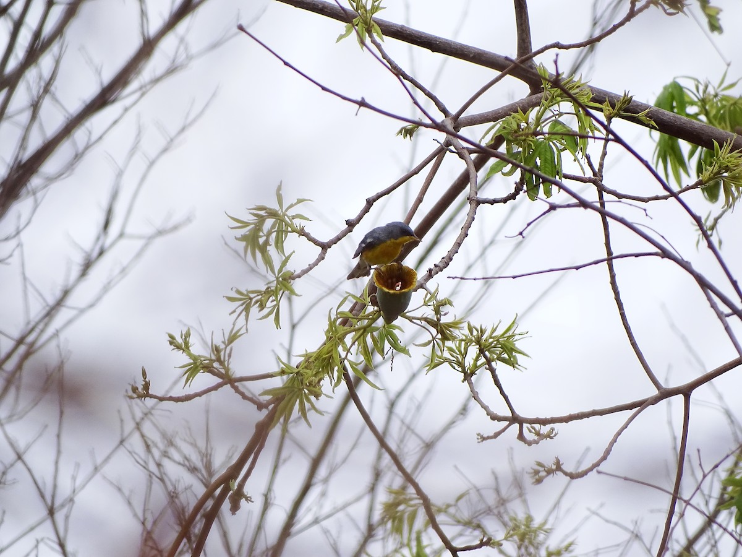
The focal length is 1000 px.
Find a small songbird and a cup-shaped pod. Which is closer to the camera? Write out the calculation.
Small songbird: at (381, 246), depth ~ 133.0 cm
Cup-shaped pod: at (394, 289), depth ~ 106.9 cm
Comparison: 106.9 < 133.0
Closer: cup-shaped pod
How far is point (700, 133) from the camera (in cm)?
144.4
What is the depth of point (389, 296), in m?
1.051
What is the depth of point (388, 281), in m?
1.074
